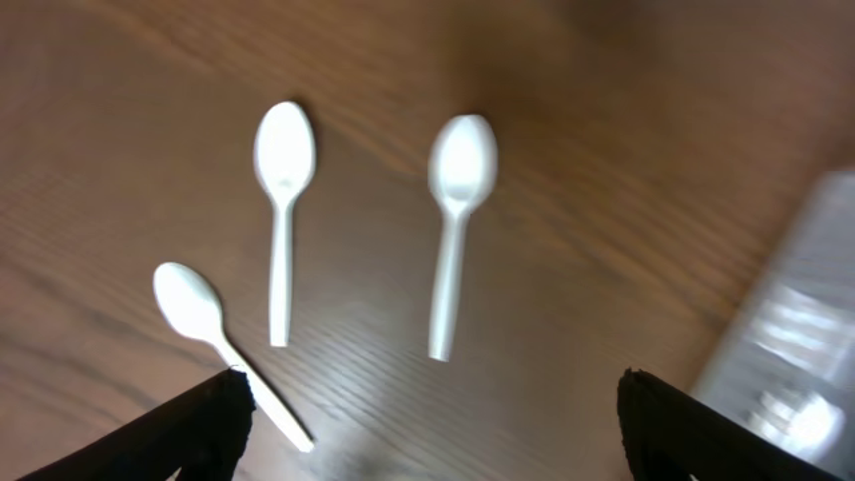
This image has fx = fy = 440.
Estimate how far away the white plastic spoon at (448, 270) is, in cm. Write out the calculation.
Physical size ≈ 17.1 cm
Edges: (436, 358), (470, 114)
Apparent size = √((470 − 436)² + (358 − 114)²) = 246 px
Distance = focal length × physical size ÷ apparent size = 440 × 17.1 ÷ 246 = 30.6 cm
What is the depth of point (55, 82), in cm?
30.8
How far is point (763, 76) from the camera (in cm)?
29.4
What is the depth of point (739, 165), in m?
0.30
